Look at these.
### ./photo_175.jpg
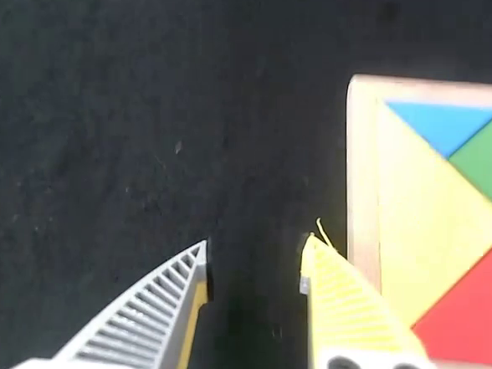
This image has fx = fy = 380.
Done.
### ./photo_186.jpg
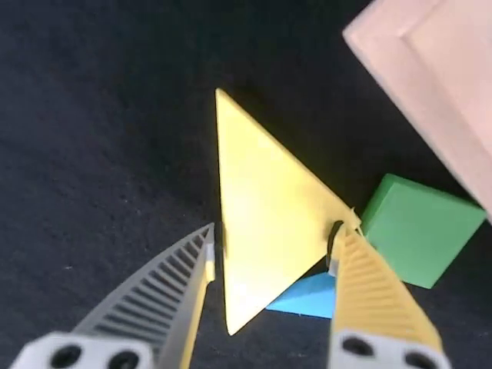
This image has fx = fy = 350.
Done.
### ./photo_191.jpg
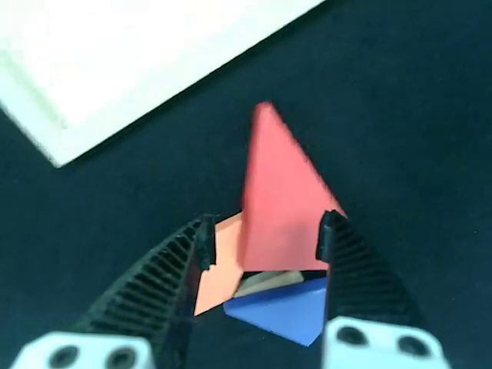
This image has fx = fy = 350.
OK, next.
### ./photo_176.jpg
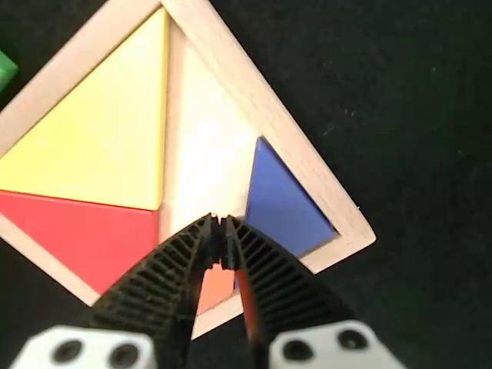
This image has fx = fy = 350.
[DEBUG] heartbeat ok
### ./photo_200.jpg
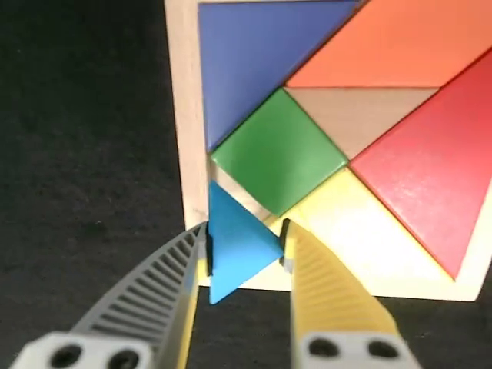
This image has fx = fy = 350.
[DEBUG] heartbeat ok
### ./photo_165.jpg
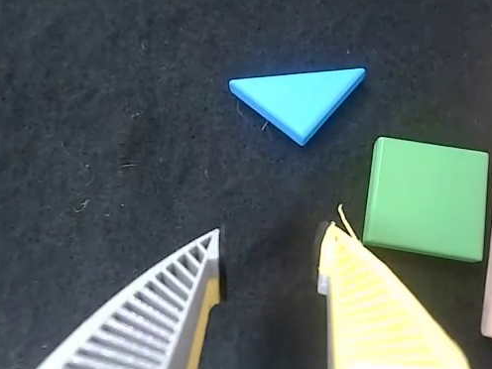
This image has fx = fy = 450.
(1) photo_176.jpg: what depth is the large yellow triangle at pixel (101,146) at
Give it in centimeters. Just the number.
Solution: 12.8
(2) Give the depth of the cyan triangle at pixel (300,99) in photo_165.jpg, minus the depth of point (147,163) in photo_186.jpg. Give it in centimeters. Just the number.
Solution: 4.7
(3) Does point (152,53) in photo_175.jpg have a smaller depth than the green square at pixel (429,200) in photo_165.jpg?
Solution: No.
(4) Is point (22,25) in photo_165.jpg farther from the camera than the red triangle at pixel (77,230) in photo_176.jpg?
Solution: Yes.
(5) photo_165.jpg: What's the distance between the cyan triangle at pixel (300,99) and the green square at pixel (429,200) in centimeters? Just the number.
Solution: 5.4
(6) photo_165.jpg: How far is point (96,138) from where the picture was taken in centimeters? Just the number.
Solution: 16.6
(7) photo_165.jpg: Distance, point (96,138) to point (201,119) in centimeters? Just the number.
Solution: 3.9
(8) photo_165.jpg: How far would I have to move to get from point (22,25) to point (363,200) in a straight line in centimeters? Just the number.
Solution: 15.0
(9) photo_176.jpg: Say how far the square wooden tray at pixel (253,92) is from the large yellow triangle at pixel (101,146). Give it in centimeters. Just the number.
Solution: 5.9
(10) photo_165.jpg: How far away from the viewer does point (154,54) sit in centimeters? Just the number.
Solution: 17.3
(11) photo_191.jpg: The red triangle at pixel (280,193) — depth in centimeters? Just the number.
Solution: 14.9
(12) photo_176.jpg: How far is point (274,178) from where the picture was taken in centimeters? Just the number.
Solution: 13.5
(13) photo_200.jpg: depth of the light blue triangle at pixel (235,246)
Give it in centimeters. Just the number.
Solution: 11.4
